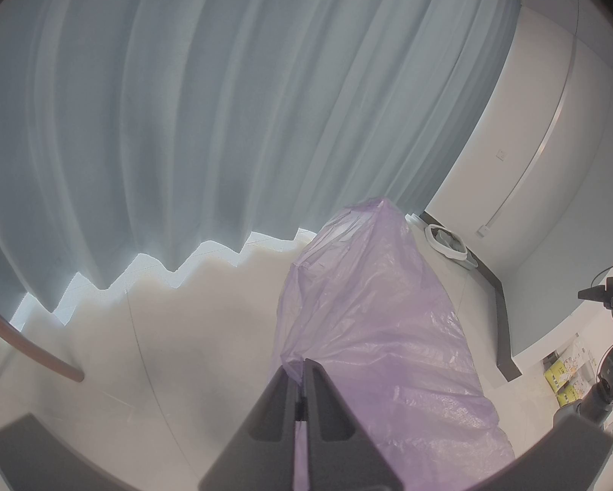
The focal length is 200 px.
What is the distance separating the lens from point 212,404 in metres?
0.303

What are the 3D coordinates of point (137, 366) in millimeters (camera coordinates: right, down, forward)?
(-369, 257, 290)

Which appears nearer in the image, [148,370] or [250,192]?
[148,370]

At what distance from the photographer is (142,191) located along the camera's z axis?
35.6cm

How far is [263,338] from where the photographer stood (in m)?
0.469

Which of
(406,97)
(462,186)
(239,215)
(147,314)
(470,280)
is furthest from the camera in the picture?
(462,186)

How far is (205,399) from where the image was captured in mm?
306

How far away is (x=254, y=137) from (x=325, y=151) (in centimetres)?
23.0

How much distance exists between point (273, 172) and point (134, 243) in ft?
1.520

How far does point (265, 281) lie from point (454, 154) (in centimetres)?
187.4

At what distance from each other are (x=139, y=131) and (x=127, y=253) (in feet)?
1.049

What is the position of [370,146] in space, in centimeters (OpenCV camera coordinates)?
(26.8, -41.7, 76.2)

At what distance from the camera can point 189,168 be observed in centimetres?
38.7

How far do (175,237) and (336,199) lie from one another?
59.9 cm

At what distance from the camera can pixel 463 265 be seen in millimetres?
1430

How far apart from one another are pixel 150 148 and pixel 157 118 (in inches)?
2.53

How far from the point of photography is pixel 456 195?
65.31 inches

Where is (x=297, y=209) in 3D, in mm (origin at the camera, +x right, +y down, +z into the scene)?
(-33, -128, 692)

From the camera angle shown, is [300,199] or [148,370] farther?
[300,199]

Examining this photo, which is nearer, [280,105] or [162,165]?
[162,165]

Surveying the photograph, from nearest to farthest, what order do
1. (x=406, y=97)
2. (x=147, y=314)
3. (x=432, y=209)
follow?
(x=147, y=314)
(x=406, y=97)
(x=432, y=209)

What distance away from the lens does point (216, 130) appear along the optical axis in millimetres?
412

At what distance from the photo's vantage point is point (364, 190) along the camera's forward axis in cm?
91.5
